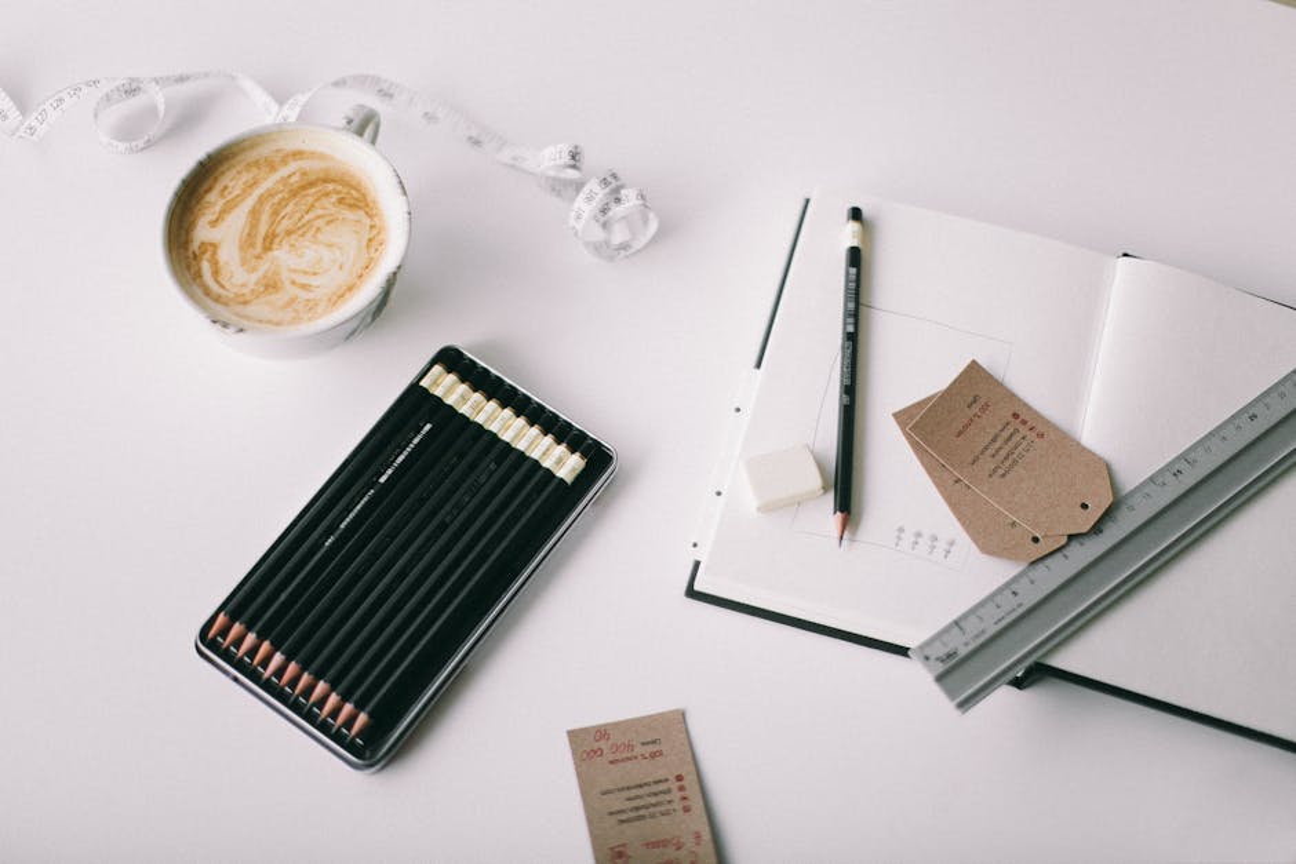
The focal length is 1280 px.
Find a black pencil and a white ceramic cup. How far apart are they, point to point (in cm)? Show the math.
Black pencil: pixel (847, 375), depth ~ 61.5 cm
White ceramic cup: pixel (361, 295), depth ~ 59.7 cm
Offset across the image ~ 23.2 cm
Depth offset = 61.5 - 59.7 = 1.8 cm
Distance = sqrt(offset across the image**2 + depth offset**2) = sqrt(23.2**2 + 1.8**2) = 23.3 cm
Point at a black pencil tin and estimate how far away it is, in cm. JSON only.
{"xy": [406, 557], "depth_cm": 59.1}
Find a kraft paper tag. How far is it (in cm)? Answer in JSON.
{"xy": [1014, 455], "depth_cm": 60.7}
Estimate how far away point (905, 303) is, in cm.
63.3
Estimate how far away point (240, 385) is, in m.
0.636
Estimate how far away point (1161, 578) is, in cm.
59.5
